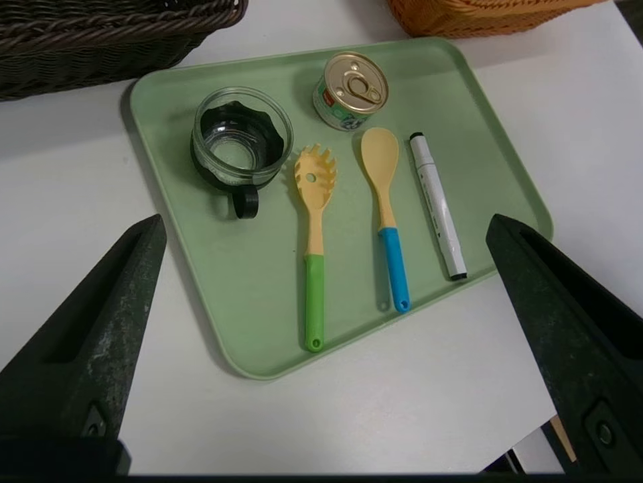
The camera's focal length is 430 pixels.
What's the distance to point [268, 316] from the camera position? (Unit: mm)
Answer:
335
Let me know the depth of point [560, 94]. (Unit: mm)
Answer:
574
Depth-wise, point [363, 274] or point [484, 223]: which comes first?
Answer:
point [363, 274]
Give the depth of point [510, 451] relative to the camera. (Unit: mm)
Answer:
398
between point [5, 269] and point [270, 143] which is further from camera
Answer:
point [270, 143]
